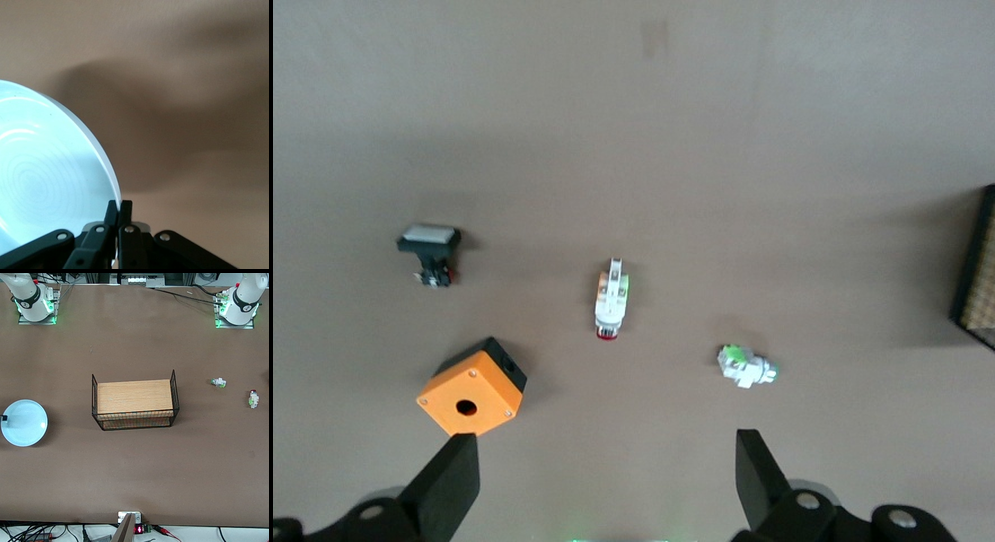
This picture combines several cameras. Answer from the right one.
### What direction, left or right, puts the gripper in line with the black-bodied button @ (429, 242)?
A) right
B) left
B) left

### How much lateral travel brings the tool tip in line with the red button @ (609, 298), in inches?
left: 0.7 inches

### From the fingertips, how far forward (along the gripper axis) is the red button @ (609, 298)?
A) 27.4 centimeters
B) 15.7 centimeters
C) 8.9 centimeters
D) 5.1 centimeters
A) 27.4 centimeters

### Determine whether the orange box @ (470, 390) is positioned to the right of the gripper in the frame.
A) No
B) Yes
A) No

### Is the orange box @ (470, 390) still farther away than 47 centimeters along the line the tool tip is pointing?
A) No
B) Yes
A) No

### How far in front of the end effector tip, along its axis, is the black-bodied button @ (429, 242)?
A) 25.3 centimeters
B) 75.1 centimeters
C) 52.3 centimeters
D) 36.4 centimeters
A) 25.3 centimeters

